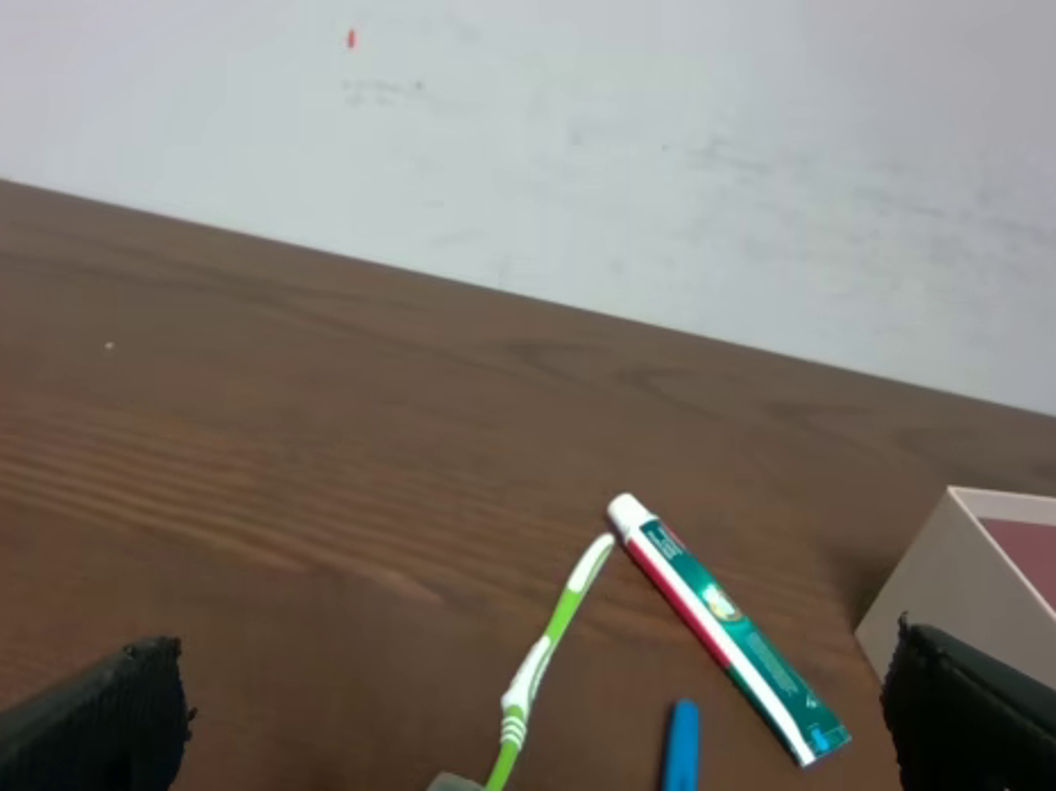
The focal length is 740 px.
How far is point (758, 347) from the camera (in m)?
0.623
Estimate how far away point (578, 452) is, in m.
0.442
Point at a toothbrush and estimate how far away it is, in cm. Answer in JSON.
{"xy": [520, 699], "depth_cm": 27.7}
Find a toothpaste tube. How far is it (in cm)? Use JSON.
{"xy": [771, 683], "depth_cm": 30.0}
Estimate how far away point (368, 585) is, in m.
0.322
